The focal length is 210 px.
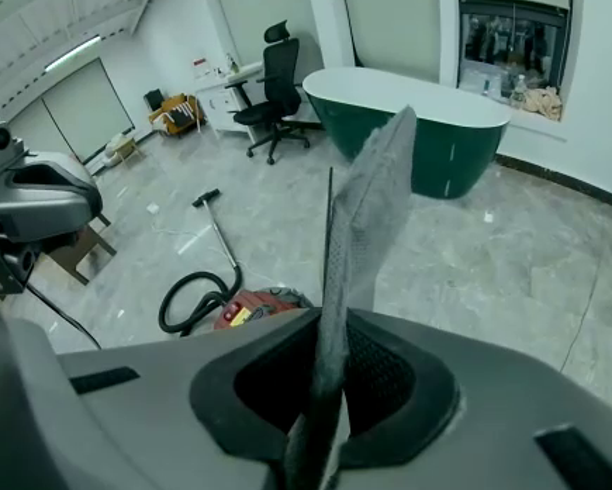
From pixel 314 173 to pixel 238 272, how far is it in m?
0.934

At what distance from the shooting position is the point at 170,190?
2.138m

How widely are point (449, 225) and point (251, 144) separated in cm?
223.1

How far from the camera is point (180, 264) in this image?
54.67 inches

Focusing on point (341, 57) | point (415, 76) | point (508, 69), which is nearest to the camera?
point (508, 69)

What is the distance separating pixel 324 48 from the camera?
1350mm

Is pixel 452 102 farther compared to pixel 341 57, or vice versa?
pixel 341 57

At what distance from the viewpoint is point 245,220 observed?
1485 mm

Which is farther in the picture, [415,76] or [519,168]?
[415,76]

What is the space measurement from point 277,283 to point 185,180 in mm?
1859

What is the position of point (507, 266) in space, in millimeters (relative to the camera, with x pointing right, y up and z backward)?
(950, -146, -782)

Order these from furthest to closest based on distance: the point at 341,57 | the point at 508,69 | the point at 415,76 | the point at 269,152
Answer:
the point at 269,152
the point at 341,57
the point at 415,76
the point at 508,69

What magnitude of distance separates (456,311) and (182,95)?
5074 millimetres

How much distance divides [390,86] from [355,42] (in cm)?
64.4

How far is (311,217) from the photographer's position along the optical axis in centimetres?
133.4

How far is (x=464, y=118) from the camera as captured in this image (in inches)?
36.77

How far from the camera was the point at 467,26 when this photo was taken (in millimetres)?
723

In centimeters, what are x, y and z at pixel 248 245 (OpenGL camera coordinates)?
(-35.9, -0.9, -133.1)

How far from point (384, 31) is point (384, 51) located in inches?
6.32

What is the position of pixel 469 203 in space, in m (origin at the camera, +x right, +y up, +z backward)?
(0.972, 0.218, -1.048)

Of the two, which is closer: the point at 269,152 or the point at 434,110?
the point at 434,110

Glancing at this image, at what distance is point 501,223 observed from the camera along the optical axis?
90.7 centimetres

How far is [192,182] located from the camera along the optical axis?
2.099m
